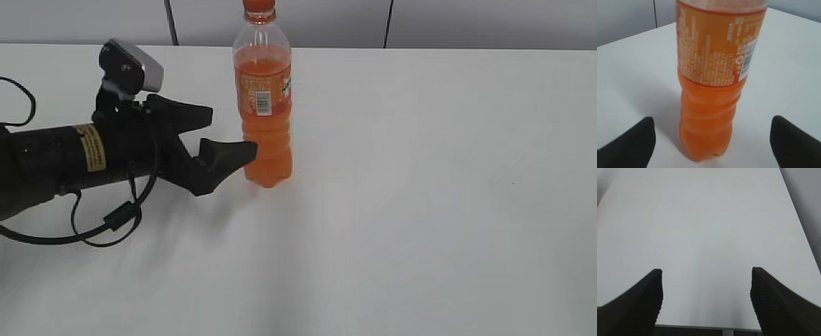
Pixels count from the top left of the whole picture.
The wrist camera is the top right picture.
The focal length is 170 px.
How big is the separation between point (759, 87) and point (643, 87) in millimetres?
189

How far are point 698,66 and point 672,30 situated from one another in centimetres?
35.2

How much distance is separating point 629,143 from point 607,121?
15.9 cm

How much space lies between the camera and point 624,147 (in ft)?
0.269

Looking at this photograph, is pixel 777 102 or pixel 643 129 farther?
pixel 777 102

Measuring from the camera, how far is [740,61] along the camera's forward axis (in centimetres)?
11.3

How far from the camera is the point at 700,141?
0.171m

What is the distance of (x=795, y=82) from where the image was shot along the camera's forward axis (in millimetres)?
311

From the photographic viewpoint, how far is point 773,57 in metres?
0.374

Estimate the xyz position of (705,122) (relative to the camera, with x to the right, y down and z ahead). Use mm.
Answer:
(-3, 39, 152)

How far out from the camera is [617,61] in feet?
1.029

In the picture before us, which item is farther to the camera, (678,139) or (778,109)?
(778,109)

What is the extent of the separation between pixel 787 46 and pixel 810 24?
19.4 centimetres

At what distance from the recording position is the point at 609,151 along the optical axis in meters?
0.078

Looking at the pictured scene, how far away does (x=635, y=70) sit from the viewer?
11.74 inches

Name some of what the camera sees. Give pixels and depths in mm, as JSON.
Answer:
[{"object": "bottle", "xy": [712, 87], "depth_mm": 121}]

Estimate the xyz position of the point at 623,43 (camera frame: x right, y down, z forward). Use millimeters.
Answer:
(-179, -74, 364)

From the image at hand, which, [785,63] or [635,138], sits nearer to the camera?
[635,138]
